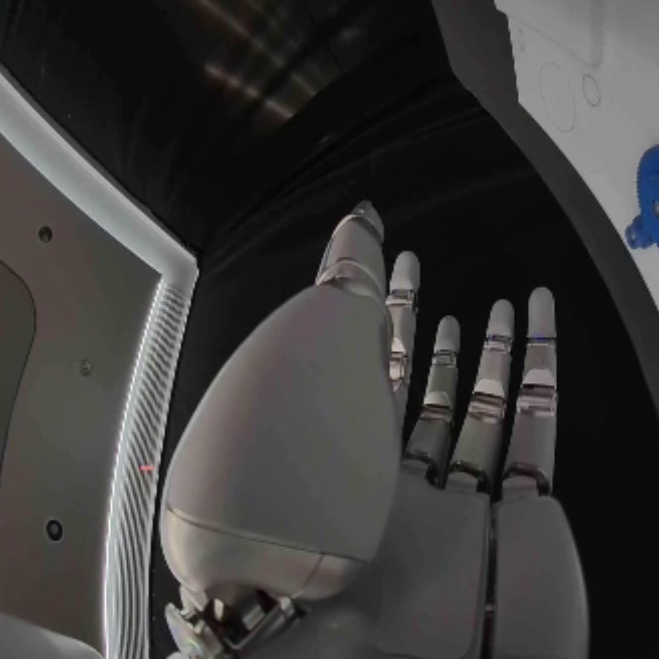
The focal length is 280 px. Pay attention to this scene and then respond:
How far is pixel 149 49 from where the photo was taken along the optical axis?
615mm

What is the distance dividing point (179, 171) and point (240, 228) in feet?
1.23

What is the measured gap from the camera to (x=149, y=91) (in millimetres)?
727

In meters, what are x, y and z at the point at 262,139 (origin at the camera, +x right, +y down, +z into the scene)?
(-0.288, -0.632, 1.014)

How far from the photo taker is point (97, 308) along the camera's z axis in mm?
883

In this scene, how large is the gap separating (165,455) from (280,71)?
4.404 feet

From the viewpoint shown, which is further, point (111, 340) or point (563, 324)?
point (111, 340)

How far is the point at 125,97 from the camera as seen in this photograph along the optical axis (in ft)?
2.31

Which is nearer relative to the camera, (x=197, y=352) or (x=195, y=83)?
(x=195, y=83)

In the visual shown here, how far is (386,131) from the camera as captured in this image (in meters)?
0.96

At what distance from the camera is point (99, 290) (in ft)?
2.92

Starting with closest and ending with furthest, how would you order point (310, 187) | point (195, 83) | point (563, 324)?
point (563, 324)
point (195, 83)
point (310, 187)

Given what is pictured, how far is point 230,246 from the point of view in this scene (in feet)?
4.24

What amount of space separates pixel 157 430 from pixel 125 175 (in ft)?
3.02

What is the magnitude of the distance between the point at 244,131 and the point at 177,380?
94.4cm

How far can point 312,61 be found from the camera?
0.80m

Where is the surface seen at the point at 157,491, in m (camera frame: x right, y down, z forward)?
(-0.719, 0.547, 0.948)

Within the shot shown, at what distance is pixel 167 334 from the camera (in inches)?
47.66

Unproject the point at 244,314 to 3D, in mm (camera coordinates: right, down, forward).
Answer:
(-344, -46, 1069)

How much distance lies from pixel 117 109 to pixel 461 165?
1.27 meters

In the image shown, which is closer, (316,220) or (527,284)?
(527,284)

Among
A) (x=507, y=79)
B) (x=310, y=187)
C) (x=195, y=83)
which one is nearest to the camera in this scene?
(x=507, y=79)

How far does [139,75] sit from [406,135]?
1.02 metres
